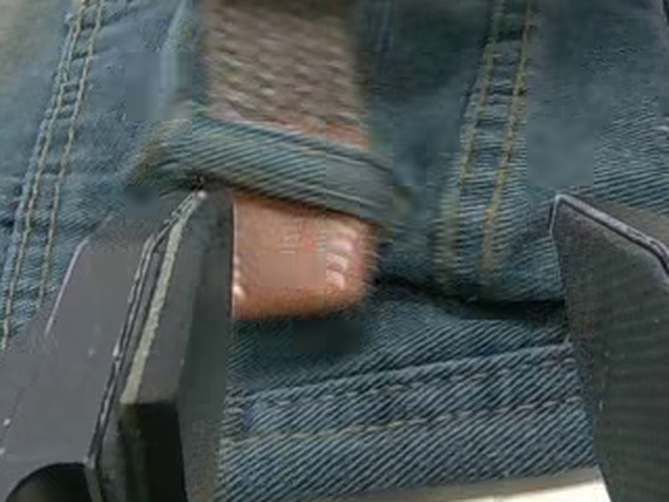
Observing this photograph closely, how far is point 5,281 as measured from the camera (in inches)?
6.66

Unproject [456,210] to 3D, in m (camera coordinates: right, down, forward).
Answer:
(0.023, -0.008, 0.162)

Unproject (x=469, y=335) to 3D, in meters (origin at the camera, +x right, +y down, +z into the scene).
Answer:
(0.024, 0.015, 0.154)

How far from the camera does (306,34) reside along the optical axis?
175 mm

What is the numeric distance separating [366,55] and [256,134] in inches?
1.67

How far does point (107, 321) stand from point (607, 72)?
145mm

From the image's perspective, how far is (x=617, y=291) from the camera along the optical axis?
0.268ft

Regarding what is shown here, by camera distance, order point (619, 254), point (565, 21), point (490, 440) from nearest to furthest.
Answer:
point (619, 254), point (490, 440), point (565, 21)

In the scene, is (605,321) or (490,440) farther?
(490,440)

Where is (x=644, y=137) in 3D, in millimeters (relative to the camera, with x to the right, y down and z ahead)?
(63, -24, 170)

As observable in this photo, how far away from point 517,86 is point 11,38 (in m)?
0.139

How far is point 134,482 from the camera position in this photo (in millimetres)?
62

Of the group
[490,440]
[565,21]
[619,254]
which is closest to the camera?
[619,254]

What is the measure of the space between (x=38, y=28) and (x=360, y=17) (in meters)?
0.094

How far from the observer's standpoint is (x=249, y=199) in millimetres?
162

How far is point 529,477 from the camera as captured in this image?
0.453 feet

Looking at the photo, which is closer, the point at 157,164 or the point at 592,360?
the point at 592,360

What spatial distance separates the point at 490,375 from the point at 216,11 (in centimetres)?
9.7

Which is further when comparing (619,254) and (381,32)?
(381,32)

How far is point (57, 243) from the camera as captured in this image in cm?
17.4

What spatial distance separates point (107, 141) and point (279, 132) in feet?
0.169

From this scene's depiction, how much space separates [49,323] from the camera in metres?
0.067

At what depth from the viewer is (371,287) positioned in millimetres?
161
